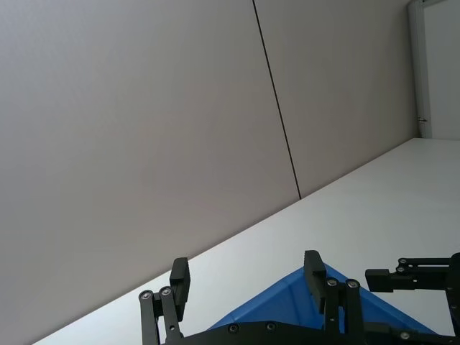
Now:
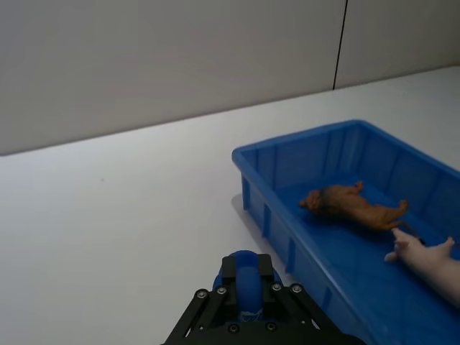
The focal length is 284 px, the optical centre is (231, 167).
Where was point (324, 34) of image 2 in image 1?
[273, 158]
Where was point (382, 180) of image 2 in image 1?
hidden
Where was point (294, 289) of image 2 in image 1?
on the gripper
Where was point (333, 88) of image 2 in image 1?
[300, 197]
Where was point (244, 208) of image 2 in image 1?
out of view
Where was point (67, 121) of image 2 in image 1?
[38, 321]
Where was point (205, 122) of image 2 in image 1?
hidden
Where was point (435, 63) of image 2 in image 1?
[388, 144]
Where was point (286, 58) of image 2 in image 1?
[244, 189]
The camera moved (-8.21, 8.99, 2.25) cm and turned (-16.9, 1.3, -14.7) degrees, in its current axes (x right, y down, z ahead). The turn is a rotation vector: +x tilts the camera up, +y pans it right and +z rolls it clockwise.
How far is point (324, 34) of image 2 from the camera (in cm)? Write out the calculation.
Match in image 1: (273, 158)
Lens distortion: small
Without the rotation = (273, 158) rotated by (16.9, -1.3, 14.7) degrees = (280, 83)
Disparity in y = 83 - 34 = 49 px
Pixels from centre = 83 - 167 = -84 px
Depth = (focal length × move down - pixels from centre × move ahead) / disparity = (284 × 8.99 - (-84) × 2.25) / 49 = (2553.16 - (-189)) / 49 = 2742.16 / 49 = 56.0 cm
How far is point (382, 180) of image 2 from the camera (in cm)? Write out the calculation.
Match in image 1: hidden, so can't triangulate
Depth ≈ 32.7 cm
